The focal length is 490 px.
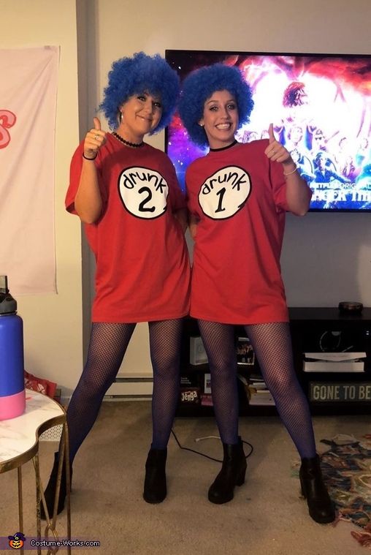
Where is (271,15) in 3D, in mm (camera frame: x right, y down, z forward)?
(442, -1346, 2512)

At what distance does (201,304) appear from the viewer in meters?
1.60

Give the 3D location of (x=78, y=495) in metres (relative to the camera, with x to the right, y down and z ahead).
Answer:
(-0.36, 0.74, 1.66)

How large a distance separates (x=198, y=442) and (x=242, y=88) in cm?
143

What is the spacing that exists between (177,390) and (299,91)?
5.10ft

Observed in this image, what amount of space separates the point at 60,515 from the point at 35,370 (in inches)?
39.6

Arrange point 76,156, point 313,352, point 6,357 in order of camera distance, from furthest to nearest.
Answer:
point 313,352 > point 76,156 > point 6,357

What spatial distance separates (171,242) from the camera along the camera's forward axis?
1.58m

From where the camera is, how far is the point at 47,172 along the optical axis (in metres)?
2.33

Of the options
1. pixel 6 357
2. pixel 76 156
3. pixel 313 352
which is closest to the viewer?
pixel 6 357

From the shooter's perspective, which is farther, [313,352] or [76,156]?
[313,352]

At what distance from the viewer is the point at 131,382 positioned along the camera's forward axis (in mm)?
2645

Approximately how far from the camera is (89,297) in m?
2.63

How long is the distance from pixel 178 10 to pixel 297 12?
615 millimetres

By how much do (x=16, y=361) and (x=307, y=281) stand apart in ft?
6.63

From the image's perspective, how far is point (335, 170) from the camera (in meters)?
2.41

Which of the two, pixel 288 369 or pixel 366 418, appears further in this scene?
pixel 366 418

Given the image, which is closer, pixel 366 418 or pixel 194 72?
pixel 194 72

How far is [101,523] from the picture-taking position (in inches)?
59.0

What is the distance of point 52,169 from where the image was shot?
91.9 inches

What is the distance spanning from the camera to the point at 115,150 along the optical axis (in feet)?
5.10

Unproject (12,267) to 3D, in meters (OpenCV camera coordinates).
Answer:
(-0.84, -0.05, 2.36)

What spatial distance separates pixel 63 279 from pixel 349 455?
1.51 metres
